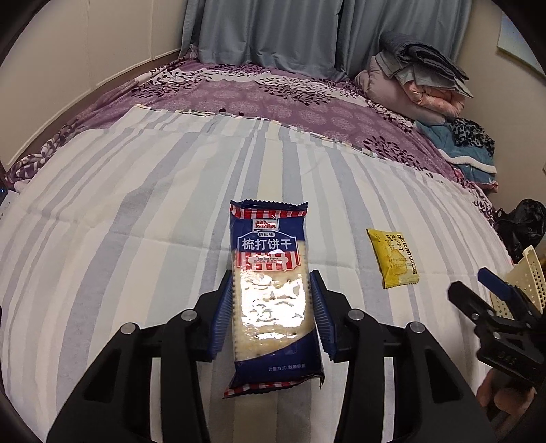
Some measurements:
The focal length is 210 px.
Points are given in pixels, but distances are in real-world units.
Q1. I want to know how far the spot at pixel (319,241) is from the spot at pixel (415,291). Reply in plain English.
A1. The distance of the spot at pixel (319,241) from the spot at pixel (415,291) is about 13.3 cm.

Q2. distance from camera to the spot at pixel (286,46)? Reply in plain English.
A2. In this image, the depth of the spot at pixel (286,46) is roughly 91.6 cm.

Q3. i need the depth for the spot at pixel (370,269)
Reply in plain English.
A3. The spot at pixel (370,269) appears at a camera distance of 20.3 cm.

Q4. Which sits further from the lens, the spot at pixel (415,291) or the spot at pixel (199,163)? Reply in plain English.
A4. Comparing the spot at pixel (199,163) with the spot at pixel (415,291), the object at greater depth is the spot at pixel (199,163).

